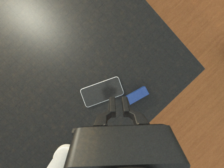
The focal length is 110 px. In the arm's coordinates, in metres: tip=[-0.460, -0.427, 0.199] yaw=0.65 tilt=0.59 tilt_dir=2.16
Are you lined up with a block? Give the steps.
Block: pixel (137, 95)
Spot straight below the gripper: (110, 88)
Error right in the picture ≈ 0.100 m
Error up in the picture ≈ -0.027 m
Picture right, in the arm's axes = (cos(yaw), sin(yaw)) = (cos(0.65), sin(0.65)) = (0.796, 0.605)
Picture up, in the arm's axes = (-sin(yaw), cos(yaw)) = (-0.605, 0.796)
Move = error right · picture right + error up · picture up = 0.100 · (0.796, 0.605) + (-0.027) · (-0.605, 0.796) = (0.096, 0.039) m
New position = tip + move = (-0.460, -0.427) + (0.096, 0.039) = (-0.364, -0.388) m
Distance to move = √(0.096² + 0.039²) = 0.104 m
Lined up (within 0.02 m)? 0.104 ≥ 0.02, so no
